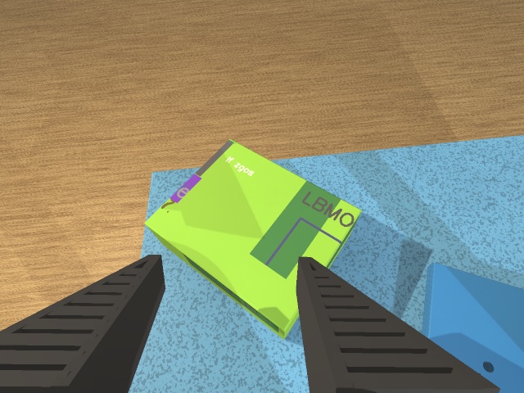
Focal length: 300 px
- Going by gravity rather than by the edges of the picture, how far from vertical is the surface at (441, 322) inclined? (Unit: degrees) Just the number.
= 90
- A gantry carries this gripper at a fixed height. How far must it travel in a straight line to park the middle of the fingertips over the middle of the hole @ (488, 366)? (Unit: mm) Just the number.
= 118
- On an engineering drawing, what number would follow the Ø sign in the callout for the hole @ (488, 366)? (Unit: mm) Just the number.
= 5
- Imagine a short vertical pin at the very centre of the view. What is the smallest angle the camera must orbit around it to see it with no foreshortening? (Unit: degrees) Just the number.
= 58
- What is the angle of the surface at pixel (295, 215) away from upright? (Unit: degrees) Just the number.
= 90
